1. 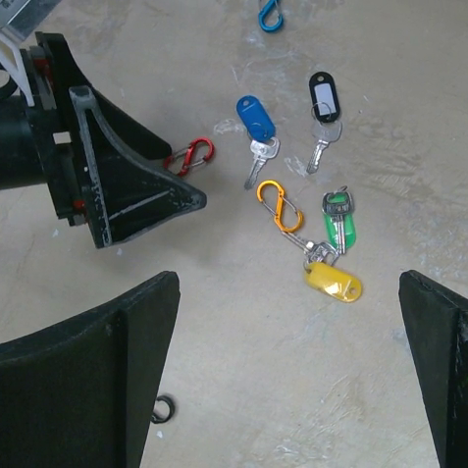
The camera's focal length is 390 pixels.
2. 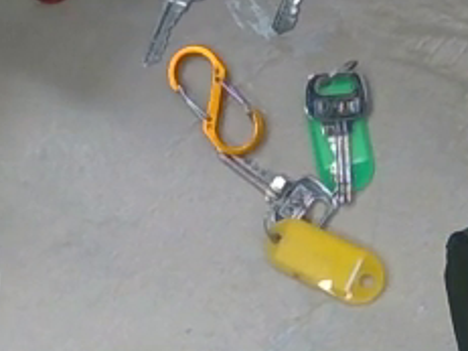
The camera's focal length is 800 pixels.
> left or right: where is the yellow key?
Right
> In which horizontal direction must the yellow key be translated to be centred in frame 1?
Left
